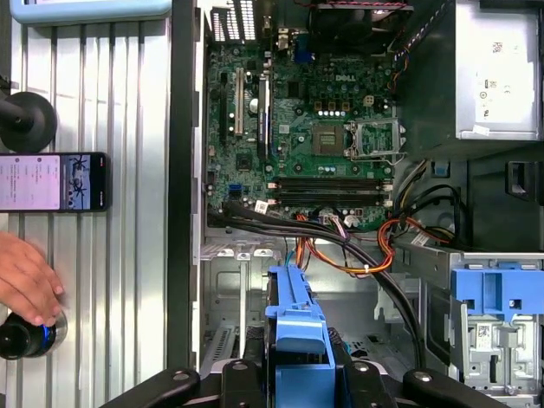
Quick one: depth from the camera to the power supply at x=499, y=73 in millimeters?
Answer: 313
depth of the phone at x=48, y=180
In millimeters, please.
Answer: 453
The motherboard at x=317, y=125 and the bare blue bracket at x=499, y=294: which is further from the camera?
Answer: motherboard
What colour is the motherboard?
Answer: The motherboard is green.
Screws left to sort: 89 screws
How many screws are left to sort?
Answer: 89 screws
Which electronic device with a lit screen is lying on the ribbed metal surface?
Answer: A phone
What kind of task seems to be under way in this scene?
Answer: Working inside a desktop computer
